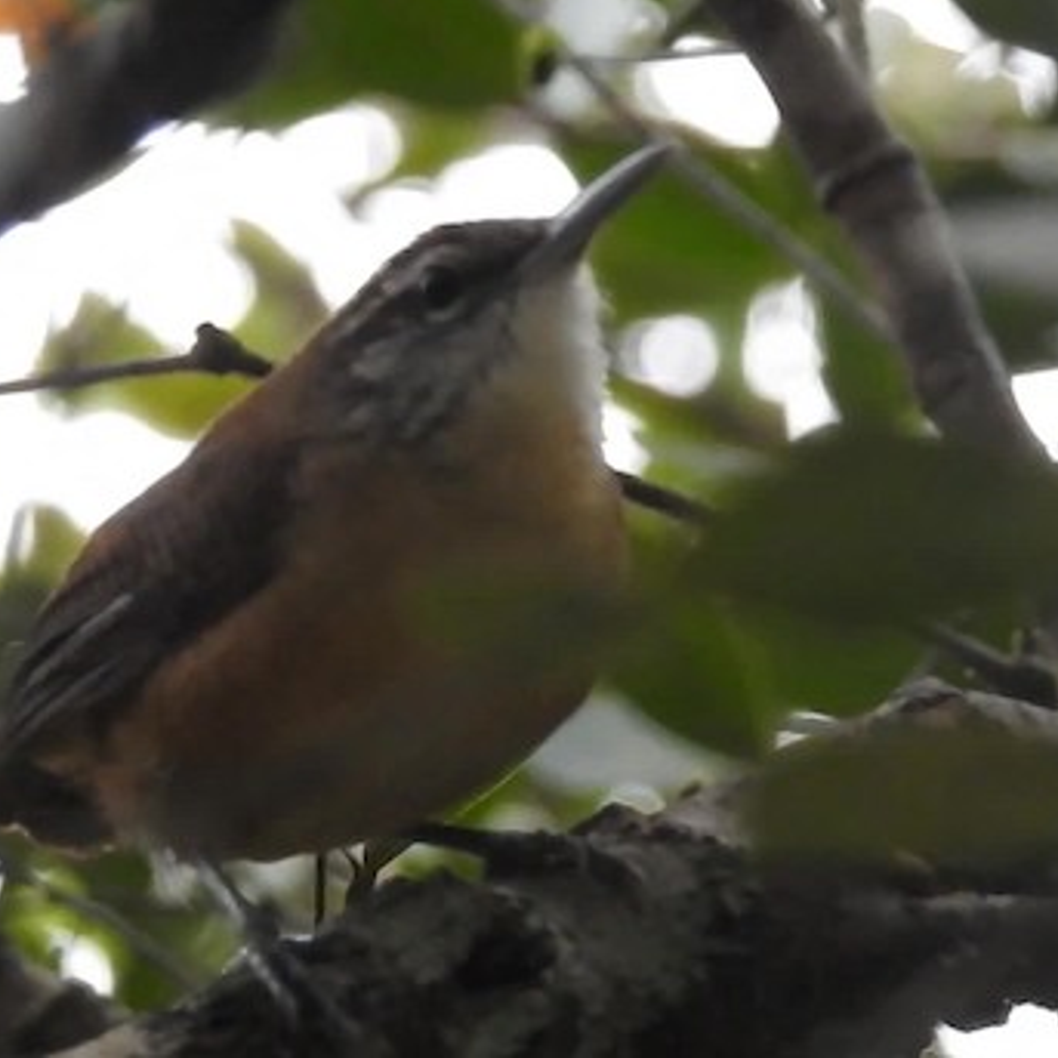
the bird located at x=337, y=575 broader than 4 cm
yes

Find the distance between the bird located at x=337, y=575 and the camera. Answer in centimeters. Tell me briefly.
53.3 cm or so.

